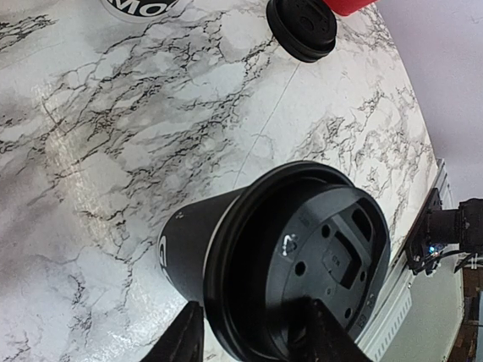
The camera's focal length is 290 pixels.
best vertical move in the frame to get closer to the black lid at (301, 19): up
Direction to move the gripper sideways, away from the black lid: left.
